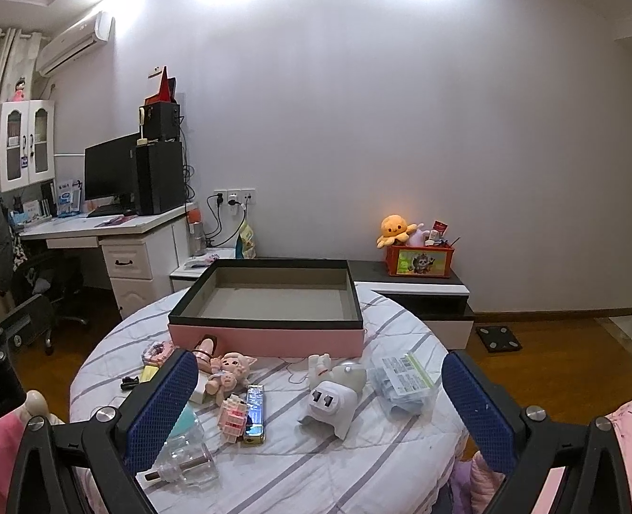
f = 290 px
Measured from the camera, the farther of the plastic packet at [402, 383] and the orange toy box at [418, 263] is the orange toy box.
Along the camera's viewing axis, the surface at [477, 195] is 1.5 m out.
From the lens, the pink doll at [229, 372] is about 0.3 m away.
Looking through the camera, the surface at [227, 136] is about 1.5 m away.
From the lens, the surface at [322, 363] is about 0.3 m away.
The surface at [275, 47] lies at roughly 1.3 m from the camera.
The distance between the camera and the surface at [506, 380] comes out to 1.2 m.
